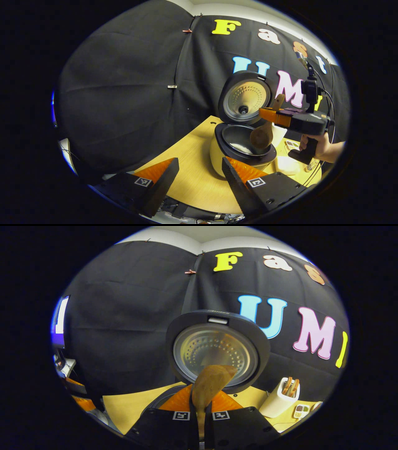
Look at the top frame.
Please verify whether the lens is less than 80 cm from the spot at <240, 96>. yes
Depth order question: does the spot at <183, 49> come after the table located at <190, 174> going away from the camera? yes
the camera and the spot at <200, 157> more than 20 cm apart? yes
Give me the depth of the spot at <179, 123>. About 102.4 cm from the camera.
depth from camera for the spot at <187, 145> 47.5 cm.
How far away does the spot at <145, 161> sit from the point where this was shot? 79.0 cm, roughly.
